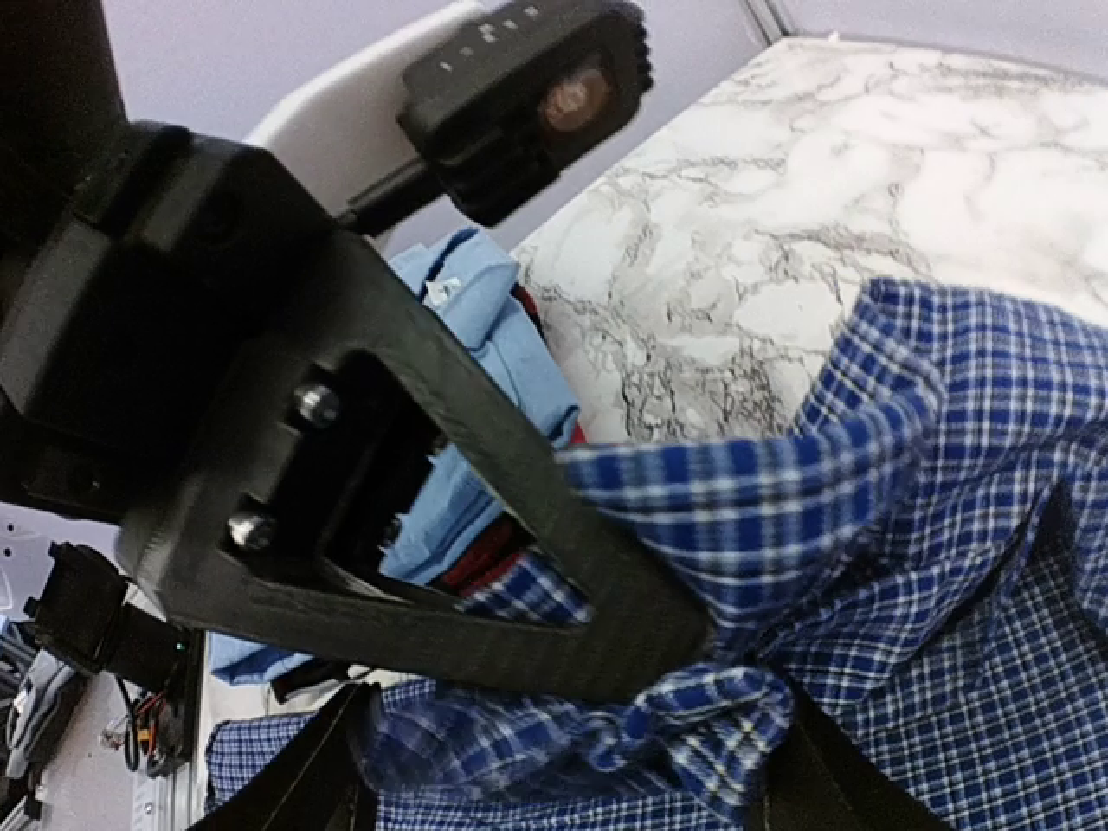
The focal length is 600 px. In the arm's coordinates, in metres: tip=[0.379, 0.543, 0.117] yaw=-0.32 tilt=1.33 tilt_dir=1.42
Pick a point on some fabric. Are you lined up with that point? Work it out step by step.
Fabric: pixel (425, 546)
Spot straight below the gripper: (546, 713)
Offset right in the image ≈ -0.102 m
Offset up in the image ≈ 0.111 m
Image right, in the arm's axes = (cos(yaw), sin(yaw)) = (cos(-0.32), sin(-0.32)) = (0.949, -0.315)
Image up, in the arm's axes = (-sin(yaw), cos(yaw)) = (0.315, 0.949)
Move = offset right × image right + offset up × image up = -0.102 × (0.949, -0.315) + 0.111 × (0.315, 0.949) = (-0.062, 0.137) m
Target = tip + move = (0.379, 0.543) + (-0.062, 0.137) = (0.317, 0.680) m
Length of the move = √((-0.062)² + 0.137²) = 0.150 m
Lined up (within 0.02 m)? 0.150 ≥ 0.02, so no
